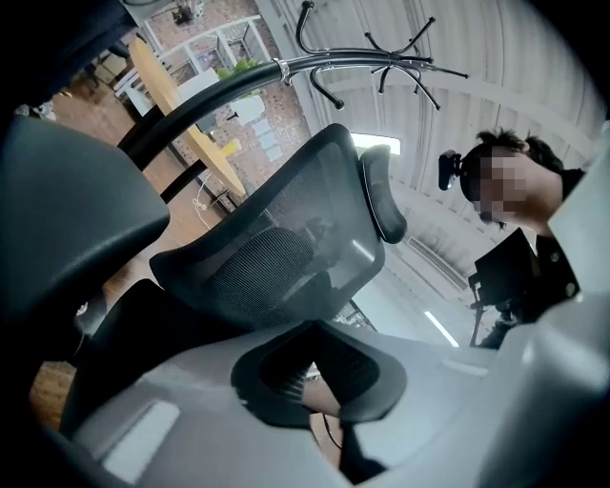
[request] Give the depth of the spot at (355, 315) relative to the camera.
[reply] 345.6 centimeters, roughly.
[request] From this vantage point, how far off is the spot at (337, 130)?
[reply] Somewhere near 26.2 centimeters.
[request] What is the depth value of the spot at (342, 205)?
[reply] The spot at (342, 205) sits about 33.8 centimeters away.
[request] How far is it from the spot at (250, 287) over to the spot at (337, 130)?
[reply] 37.6 centimeters or so.
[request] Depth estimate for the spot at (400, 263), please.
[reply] The spot at (400, 263) sits about 265.4 centimeters away.
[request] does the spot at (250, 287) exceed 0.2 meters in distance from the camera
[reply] yes
